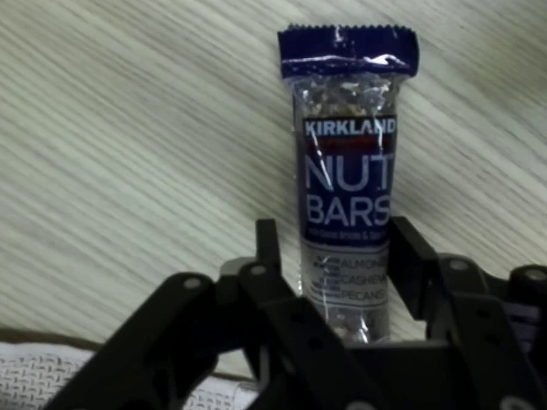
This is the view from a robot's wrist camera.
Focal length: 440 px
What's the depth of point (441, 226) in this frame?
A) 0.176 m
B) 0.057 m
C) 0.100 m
A
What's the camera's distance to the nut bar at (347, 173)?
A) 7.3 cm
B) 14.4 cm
B
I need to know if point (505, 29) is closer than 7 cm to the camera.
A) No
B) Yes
A
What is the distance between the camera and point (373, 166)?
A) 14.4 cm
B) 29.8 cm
A
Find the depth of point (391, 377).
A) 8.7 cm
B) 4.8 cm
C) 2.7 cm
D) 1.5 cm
A
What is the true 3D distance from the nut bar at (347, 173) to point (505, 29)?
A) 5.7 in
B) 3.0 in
B
